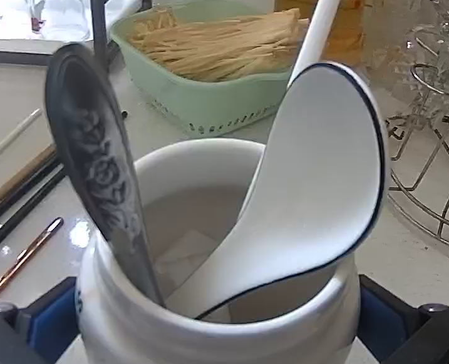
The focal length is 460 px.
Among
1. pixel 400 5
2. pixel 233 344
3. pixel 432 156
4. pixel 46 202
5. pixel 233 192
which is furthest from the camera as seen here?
pixel 400 5

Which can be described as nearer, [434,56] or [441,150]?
[434,56]

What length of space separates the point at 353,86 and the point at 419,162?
287 millimetres

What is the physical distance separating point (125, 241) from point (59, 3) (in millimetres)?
417

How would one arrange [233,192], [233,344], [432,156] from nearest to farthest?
[233,344] < [233,192] < [432,156]

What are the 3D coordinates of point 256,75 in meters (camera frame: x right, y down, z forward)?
(0.021, -0.071, 0.304)

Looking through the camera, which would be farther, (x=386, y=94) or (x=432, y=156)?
(x=386, y=94)

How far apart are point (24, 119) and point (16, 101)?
33 mm

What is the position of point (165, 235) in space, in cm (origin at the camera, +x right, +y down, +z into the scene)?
(-1.7, 1.5, 13.2)

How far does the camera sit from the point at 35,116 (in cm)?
35.8

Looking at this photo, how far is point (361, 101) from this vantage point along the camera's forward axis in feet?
0.29

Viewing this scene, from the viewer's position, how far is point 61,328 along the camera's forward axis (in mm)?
105

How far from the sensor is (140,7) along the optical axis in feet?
1.65

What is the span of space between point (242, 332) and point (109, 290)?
0.097 feet

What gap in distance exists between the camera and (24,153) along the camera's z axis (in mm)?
324

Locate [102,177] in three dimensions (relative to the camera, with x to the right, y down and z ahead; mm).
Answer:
(-23, -1, 84)

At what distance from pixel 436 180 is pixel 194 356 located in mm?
297

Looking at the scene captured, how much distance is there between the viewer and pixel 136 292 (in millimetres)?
91

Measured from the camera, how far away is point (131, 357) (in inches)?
3.73

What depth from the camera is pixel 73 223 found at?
280mm

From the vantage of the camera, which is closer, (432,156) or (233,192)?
(233,192)

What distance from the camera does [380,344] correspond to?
0.10 metres

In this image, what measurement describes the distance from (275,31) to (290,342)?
0.25 meters
